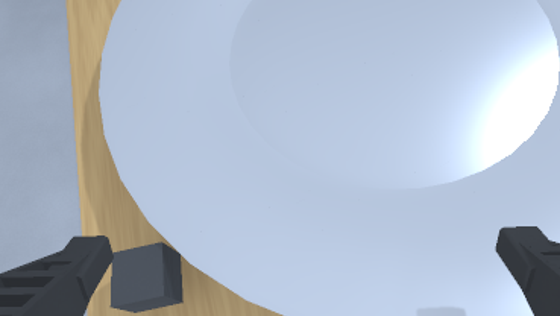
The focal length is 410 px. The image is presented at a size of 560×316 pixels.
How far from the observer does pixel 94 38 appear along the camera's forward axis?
220 millimetres

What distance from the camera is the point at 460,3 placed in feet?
0.624

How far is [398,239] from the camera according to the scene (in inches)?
5.50

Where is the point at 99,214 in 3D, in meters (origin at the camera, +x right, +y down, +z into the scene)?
(-0.075, 0.024, 0.173)

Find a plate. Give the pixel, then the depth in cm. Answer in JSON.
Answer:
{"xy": [424, 93], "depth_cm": 17.1}

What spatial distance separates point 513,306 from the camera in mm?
117

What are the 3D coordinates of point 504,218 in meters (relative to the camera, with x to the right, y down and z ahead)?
(0.077, 0.020, 0.138)

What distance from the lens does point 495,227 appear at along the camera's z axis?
137mm

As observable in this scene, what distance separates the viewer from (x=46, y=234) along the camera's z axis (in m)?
0.174

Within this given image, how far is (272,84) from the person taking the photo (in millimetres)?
185

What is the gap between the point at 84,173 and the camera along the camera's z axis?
183 millimetres

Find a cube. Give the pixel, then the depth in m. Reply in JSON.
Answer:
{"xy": [146, 278], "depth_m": 0.139}
